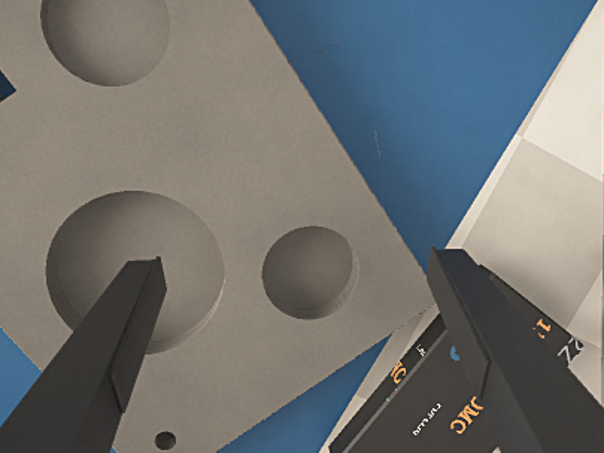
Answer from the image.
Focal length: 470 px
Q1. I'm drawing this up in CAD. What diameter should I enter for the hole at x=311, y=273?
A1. 0.03 metres

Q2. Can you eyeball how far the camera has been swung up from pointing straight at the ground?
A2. 16°

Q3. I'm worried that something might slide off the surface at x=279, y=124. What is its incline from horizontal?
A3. 0°

